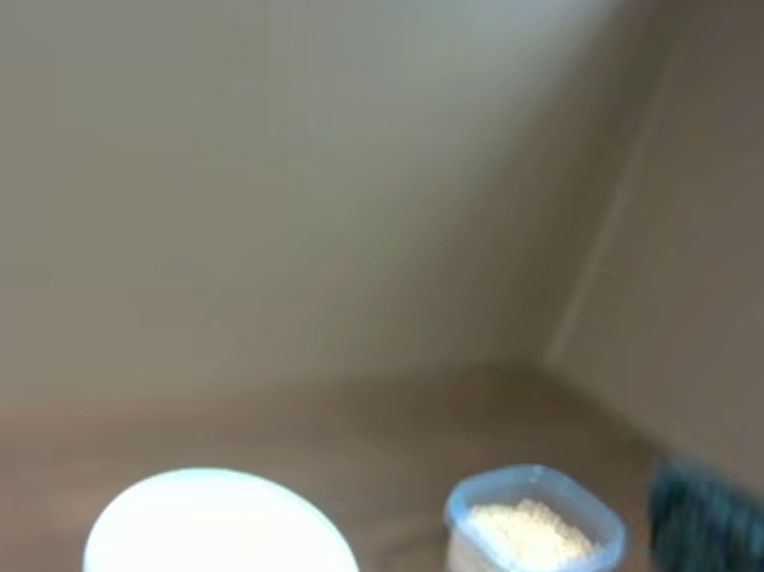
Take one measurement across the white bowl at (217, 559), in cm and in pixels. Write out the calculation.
Actual size ≈ 16.8 cm
Edges: (85, 554), (349, 554)
Apparent size = 349 − 85 = 264 px
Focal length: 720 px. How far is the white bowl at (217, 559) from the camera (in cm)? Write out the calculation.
Depth = focal length × actual size / apparent size = 720 × 16.8 / 264 = 45.8 cm
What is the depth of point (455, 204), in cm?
92.2
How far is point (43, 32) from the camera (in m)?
0.568
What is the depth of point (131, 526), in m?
0.464
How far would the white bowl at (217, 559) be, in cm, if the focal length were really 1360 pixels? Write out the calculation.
Depth = focal length × actual size / apparent size = 1360 × 16.8 / 264 = 86.5 cm
